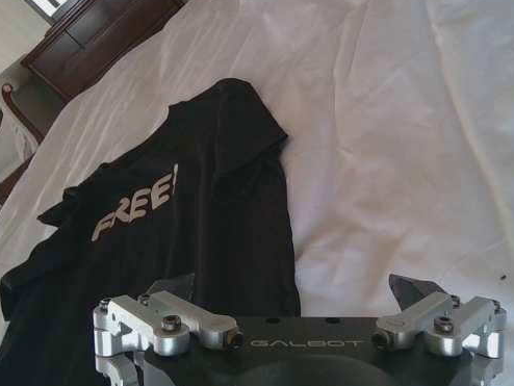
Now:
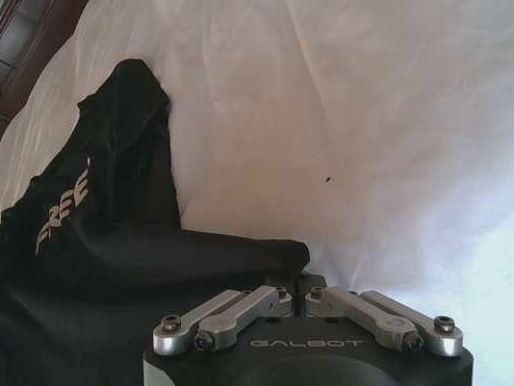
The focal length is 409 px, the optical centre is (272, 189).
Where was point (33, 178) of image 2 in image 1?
[102, 164]
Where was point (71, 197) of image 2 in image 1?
[147, 196]
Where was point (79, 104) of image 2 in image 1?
[170, 107]
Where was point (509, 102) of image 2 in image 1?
out of view
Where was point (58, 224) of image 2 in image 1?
[128, 219]
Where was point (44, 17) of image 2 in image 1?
[125, 9]
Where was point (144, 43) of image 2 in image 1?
[251, 67]
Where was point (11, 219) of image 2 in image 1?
[76, 199]
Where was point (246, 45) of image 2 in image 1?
[392, 106]
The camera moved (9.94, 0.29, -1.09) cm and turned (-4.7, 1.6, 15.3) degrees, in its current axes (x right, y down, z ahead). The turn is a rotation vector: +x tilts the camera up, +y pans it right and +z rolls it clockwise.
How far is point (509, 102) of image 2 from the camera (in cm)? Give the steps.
In image 1: out of view, so can't triangulate
Depth by eye: about 19.7 cm
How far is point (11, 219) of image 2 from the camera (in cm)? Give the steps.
In image 1: (76, 199)
Lens distortion: small
With the camera's turn undone = (76, 199) rotated by (4.7, -1.6, -15.3) degrees = (68, 219)
Shift in x = 68 - 11 = 57 px
Pixels from centre = 68 - 272 = -204 px
Depth = (focal length * move right - pixels from centre * move ahead) / shift = (409 * 9.94 - (-204) * (-1.09)) / 57 = (4065.46 - 222.36) / 57 = 3843.1 / 57 = 67.4 cm
